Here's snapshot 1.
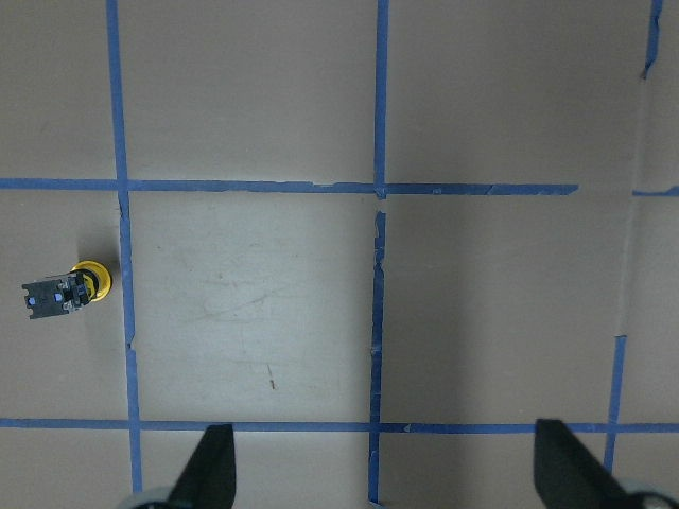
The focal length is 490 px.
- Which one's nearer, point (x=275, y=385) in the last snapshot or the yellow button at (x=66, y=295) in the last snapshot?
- The yellow button at (x=66, y=295) in the last snapshot
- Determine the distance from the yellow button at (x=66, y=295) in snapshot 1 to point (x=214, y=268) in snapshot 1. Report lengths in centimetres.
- ~12.6 cm
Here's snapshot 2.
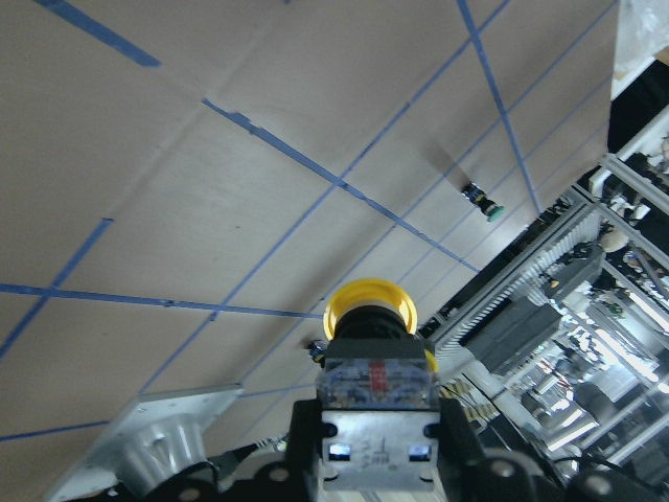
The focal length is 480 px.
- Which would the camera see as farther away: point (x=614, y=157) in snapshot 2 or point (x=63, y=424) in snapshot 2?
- Point (x=614, y=157) in snapshot 2
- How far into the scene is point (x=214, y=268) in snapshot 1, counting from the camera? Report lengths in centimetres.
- ~47.0 cm
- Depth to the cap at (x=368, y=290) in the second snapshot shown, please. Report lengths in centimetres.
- ~19.2 cm
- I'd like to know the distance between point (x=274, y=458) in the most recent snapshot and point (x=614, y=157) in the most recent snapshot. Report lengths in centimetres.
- ~146.3 cm
